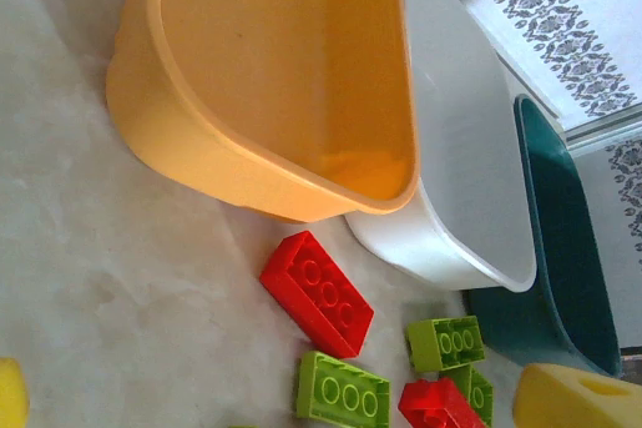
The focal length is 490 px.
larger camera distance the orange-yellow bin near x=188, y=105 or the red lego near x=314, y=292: The red lego.
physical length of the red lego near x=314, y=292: 6.9 cm.
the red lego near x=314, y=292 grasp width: 3.7 cm.
